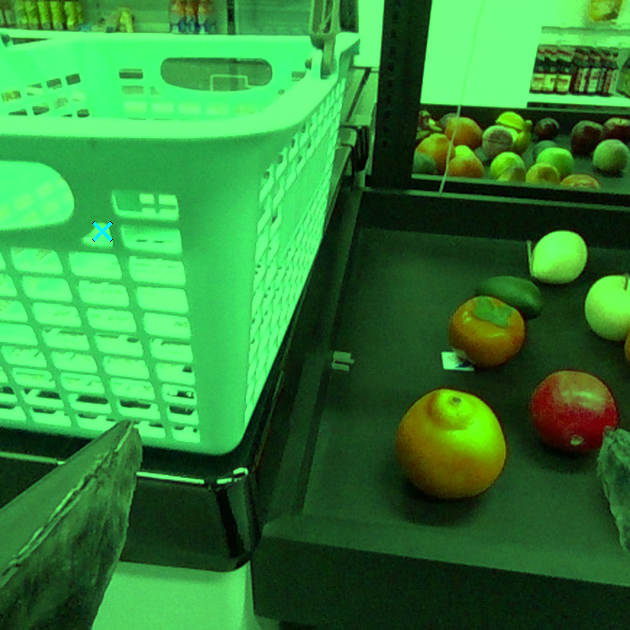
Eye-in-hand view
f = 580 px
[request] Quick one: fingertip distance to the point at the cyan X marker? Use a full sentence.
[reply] The separation between the fingertips and the point at the cyan X marker measures 16.9 centimetres.
